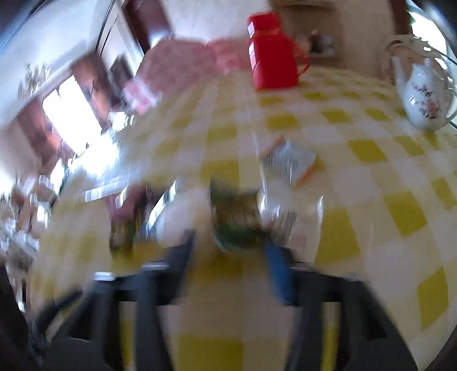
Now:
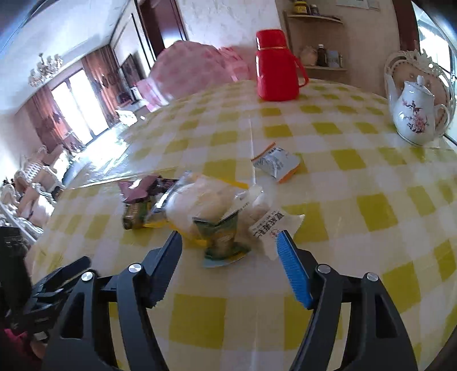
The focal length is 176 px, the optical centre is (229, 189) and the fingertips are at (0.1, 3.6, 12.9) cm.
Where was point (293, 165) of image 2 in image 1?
[310, 161]
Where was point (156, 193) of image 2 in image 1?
[145, 205]
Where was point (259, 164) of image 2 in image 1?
[269, 163]
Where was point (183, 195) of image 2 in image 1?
[179, 205]
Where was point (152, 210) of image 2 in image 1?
[142, 225]
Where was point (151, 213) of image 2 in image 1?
[141, 228]
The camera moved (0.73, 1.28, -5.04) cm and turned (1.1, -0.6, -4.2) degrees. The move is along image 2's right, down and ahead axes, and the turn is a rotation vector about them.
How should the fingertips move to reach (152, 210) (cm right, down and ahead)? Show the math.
Match in image 1: (142, 225)
Lens distortion: too large to triangulate
Depth by eye ≈ 21.3 cm
Right of the camera ≈ -10.1 cm
Down from the camera ≈ 2.8 cm
Offset = (right, down, depth) - fingertips = (-10.1, 2.8, 21.3) - (0.1, 3.6, 12.9) = (-10.2, -0.8, 8.4) cm
Between the fingers? no
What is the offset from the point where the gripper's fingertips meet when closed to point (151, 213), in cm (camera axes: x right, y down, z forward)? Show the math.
Match in image 1: (141, 228)
Lens distortion: too large to triangulate
Depth by eye ≈ 21.5 cm
Right of the camera ≈ -10.3 cm
Down from the camera ≈ 3.1 cm
Offset = (right, down, depth) - fingertips = (-10.3, 3.1, 21.5) - (0.1, 3.6, 12.9) = (-10.4, -0.5, 8.6) cm
Between the fingers? no
